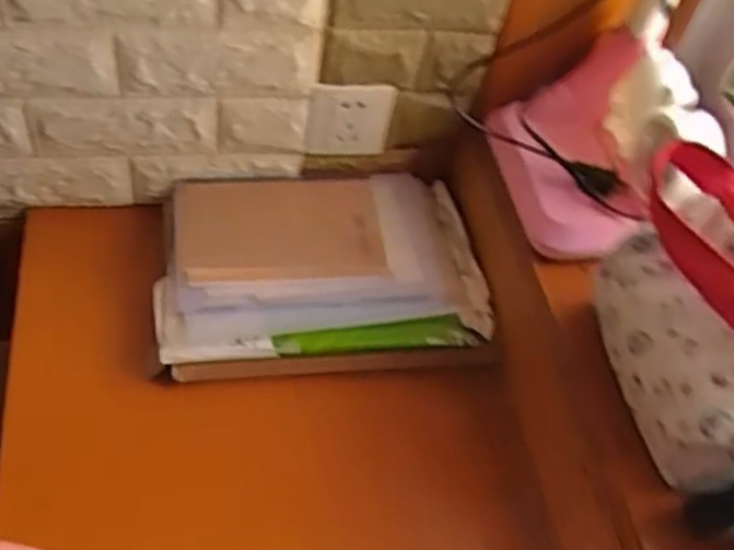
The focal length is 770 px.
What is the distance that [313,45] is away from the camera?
773mm

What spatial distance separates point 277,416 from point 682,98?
0.473m

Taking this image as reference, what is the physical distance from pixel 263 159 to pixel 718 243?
1.554 ft

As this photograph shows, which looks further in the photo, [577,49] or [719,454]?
[577,49]

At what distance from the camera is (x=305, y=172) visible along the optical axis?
89.6 cm

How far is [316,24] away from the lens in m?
0.756

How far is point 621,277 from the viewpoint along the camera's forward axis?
2.088ft

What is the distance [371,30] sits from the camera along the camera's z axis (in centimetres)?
77.2

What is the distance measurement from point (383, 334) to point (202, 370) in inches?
7.11

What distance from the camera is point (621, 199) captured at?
0.743 meters

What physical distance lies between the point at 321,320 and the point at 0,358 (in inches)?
23.41

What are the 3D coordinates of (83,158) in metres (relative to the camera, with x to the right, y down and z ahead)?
(-0.312, -0.126, 0.827)

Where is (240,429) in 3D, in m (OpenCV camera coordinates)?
(-0.133, 0.160, 0.773)

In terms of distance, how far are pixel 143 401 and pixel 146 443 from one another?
4.5cm

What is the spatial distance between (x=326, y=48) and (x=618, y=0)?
27.9 centimetres

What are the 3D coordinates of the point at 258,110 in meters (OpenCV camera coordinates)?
(-0.118, -0.171, 0.824)

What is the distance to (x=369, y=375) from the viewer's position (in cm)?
77.8

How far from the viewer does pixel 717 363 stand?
55.7 centimetres

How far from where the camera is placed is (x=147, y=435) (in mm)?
755
